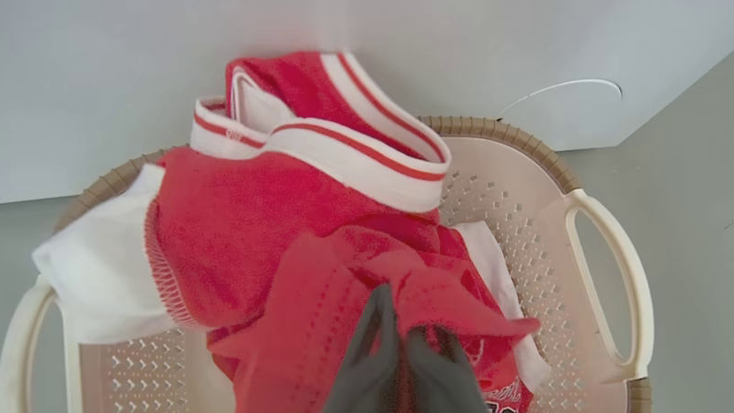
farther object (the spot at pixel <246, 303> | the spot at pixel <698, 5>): spot at pixel <698, 5>
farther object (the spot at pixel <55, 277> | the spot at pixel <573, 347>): spot at pixel <573, 347>
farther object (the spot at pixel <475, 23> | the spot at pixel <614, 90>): spot at pixel <614, 90>
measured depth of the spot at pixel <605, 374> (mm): 242
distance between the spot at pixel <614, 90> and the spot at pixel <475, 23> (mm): 162
